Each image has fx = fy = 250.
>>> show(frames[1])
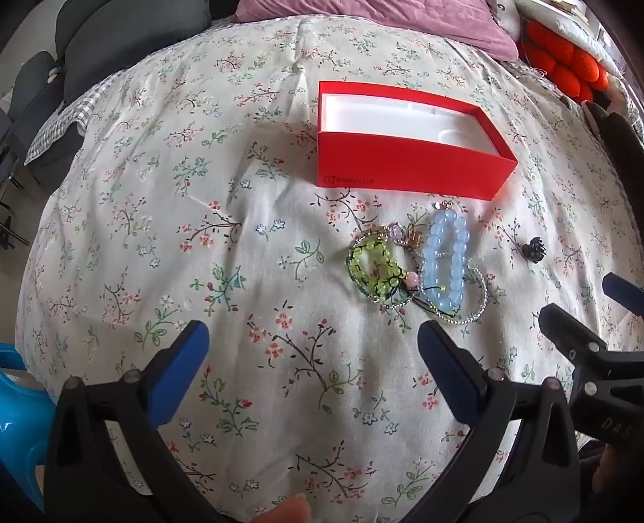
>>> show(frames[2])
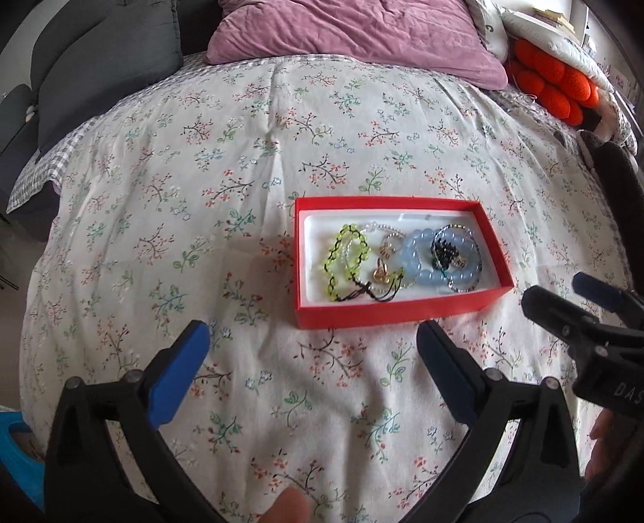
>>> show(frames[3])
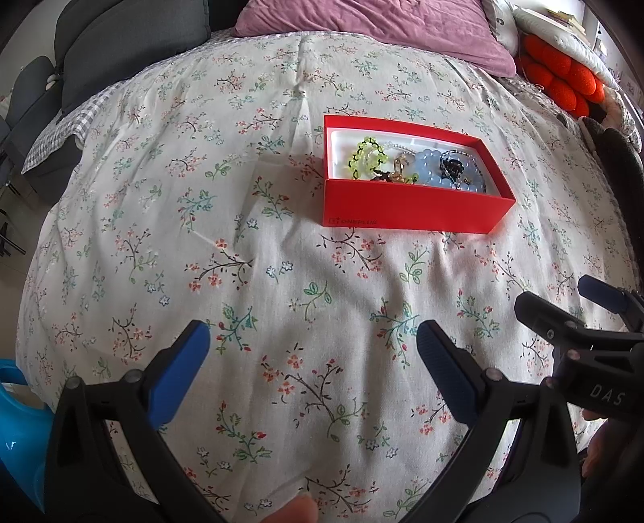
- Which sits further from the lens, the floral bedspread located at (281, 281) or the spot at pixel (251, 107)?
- The spot at pixel (251, 107) sits farther back.
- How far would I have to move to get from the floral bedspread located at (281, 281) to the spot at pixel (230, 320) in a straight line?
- Looks like 5.0 centimeters.
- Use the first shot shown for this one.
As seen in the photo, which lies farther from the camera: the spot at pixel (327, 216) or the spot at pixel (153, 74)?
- The spot at pixel (153, 74) lies farther out.
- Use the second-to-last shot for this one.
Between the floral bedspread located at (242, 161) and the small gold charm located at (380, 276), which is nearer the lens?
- The small gold charm is closer to the camera.
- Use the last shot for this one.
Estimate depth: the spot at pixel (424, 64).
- 33.7 centimeters, roughly.
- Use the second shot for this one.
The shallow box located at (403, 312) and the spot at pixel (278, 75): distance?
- Somewhere around 40.3 centimeters.
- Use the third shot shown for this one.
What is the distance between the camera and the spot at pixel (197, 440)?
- Roughly 12.7 centimeters from the viewpoint.
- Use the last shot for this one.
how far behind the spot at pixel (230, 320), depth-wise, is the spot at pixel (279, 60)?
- 15.3 centimeters farther.
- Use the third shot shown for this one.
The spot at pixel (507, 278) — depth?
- Around 18.7 centimeters.
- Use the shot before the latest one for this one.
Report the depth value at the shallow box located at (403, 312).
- The camera is 16.8 centimeters from the shallow box located at (403, 312).
